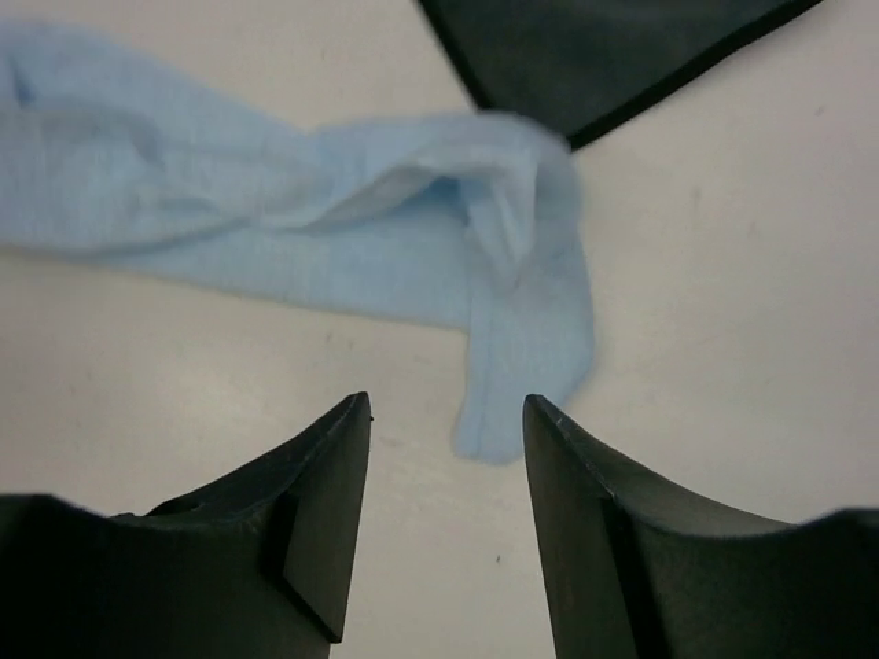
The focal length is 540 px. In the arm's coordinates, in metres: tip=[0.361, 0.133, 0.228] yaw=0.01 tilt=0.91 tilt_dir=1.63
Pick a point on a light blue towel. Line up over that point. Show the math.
Light blue towel: pixel (437, 220)
Going straight down, the gripper lands at: (470, 374)
Error right in the image ~ -0.021 m
Error up in the image ~ 0.101 m
Image right, in the arm's axes = (cos(yaw), sin(yaw)) = (cos(0.01), sin(0.01)) = (1.000, 0.010)
Image up, in the arm's axes = (-sin(yaw), cos(yaw)) = (-0.010, 1.000)
Move = error right * image right + error up * image up = -0.021 * (1.000, 0.010) + 0.101 * (-0.010, 1.000) = (-0.022, 0.101) m
New position = tip + move = (0.361, 0.133) + (-0.022, 0.101) = (0.339, 0.234) m
Distance to move = sqrt((-0.022)**2 + 0.101**2) = 0.103 m
Lined up to begin with (within 0.02 m)? 0.103 >= 0.02, so no
